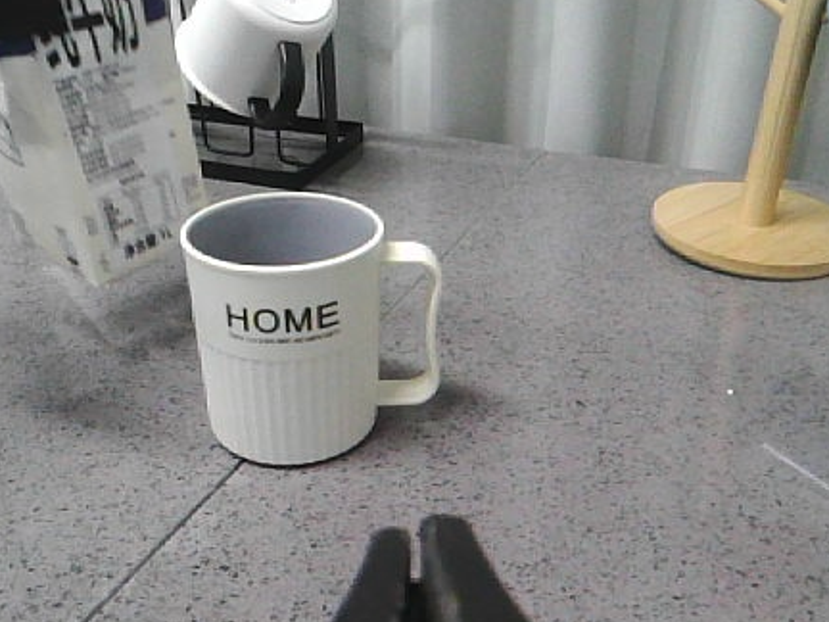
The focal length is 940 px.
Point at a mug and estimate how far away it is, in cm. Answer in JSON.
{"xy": [260, 271], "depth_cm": 35.3}
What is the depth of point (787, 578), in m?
0.350
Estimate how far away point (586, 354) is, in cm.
49.0
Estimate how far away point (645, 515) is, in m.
0.380
